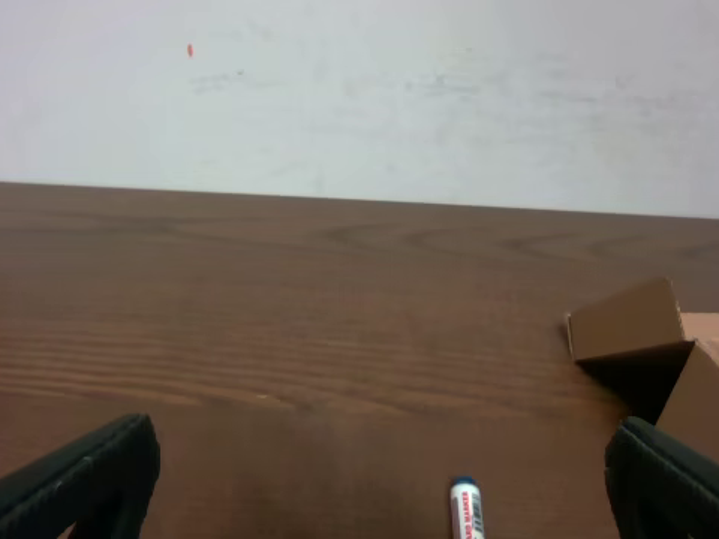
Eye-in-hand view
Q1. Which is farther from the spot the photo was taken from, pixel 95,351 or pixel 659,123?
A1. pixel 659,123

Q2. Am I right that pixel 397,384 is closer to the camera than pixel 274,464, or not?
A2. no

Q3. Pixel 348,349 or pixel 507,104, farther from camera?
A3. pixel 507,104

